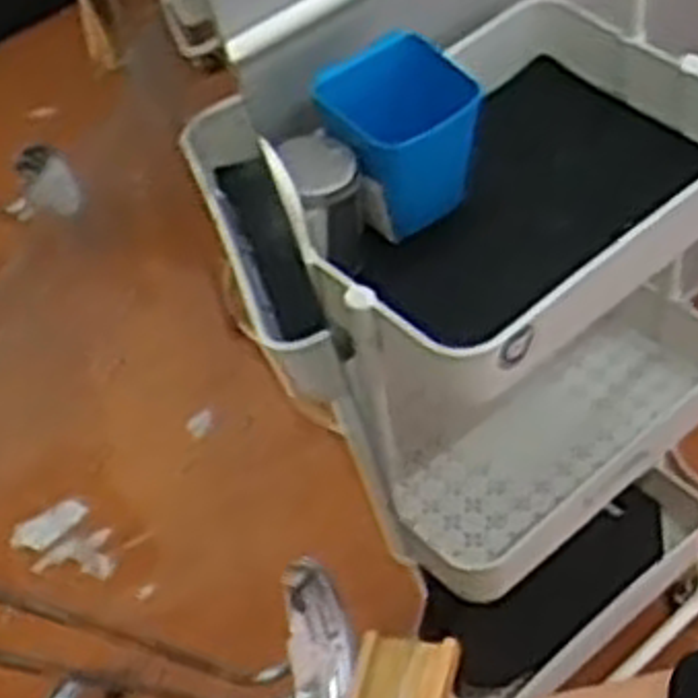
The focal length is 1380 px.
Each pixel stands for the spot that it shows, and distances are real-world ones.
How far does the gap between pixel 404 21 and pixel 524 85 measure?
0.551 feet

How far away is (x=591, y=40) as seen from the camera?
1.312 metres

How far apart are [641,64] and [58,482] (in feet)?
5.118

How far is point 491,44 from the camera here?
132.6 centimetres

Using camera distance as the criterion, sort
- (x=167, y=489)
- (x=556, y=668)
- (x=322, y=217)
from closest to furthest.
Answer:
1. (x=322, y=217)
2. (x=556, y=668)
3. (x=167, y=489)

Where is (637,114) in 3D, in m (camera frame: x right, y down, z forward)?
(0.276, -0.224, 1.322)

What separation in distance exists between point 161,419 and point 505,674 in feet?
3.505

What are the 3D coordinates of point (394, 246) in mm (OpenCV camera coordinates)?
(41, -89, 1212)

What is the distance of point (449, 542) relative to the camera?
54.11 inches

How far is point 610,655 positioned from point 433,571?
1.554 feet

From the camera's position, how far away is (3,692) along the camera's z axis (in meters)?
2.123

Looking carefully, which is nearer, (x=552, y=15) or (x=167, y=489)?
(x=552, y=15)

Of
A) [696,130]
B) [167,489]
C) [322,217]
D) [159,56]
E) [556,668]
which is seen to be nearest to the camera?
[322,217]

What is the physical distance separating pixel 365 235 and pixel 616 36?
0.315 m

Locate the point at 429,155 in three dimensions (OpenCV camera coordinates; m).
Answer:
(0.069, -0.163, 1.181)

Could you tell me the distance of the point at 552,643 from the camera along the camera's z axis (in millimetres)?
1608

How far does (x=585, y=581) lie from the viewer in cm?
162.5

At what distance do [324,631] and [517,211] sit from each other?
68.6cm

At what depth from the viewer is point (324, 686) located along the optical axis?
1.690 metres

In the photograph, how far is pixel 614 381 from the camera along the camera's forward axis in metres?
1.505

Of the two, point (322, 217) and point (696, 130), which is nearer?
point (322, 217)

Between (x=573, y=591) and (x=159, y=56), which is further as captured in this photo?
(x=159, y=56)

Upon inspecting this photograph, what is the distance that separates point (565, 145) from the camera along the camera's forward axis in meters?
1.293
